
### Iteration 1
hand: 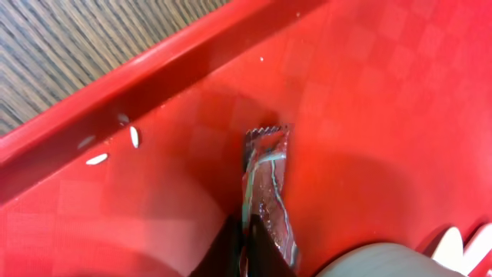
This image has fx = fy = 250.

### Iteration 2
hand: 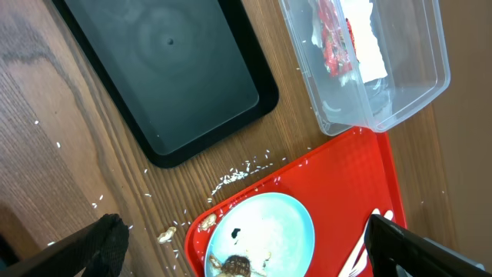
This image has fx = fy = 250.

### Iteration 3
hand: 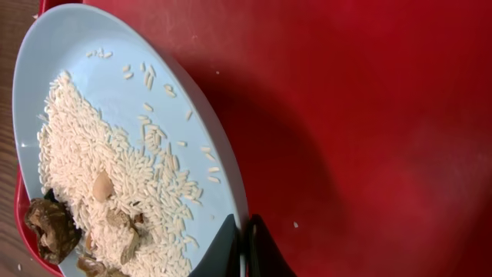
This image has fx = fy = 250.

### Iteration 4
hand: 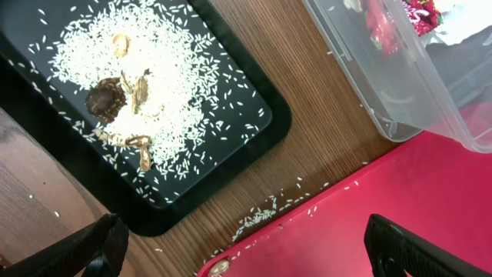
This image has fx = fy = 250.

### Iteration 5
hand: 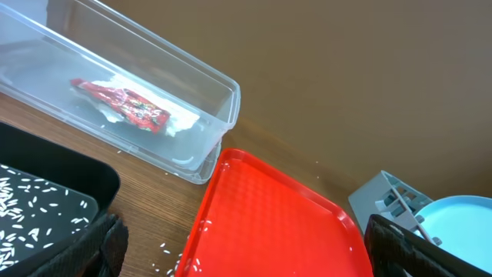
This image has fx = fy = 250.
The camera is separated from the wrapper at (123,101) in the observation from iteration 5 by 32 centimetres.
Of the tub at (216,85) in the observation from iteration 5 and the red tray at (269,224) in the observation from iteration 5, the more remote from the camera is the tub.
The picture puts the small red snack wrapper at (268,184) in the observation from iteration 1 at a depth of 10 centimetres.
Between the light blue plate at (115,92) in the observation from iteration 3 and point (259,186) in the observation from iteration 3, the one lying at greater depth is point (259,186) in the observation from iteration 3.
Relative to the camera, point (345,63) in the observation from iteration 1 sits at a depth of 10 centimetres.
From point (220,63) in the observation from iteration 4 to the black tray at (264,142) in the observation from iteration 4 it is 9 centimetres.
